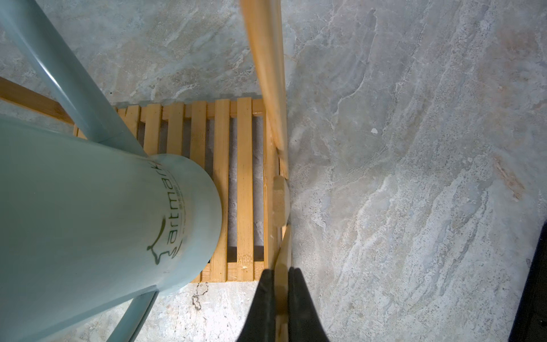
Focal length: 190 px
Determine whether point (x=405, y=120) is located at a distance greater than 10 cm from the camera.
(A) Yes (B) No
A
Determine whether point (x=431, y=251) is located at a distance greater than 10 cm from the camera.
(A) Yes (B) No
A
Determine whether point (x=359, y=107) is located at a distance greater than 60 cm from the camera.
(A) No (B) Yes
A
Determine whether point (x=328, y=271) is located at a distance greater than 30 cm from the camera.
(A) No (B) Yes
A
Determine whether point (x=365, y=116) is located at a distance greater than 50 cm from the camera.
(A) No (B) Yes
A
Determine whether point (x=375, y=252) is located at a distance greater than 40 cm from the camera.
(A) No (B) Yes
A
